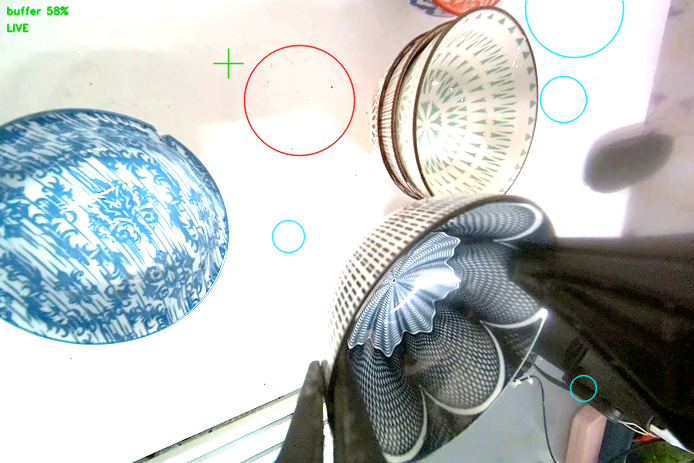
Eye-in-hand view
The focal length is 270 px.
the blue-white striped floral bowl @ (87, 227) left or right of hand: left
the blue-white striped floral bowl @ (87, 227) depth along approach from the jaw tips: 8.9 cm
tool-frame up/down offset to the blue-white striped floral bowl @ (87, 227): up 0.6 cm
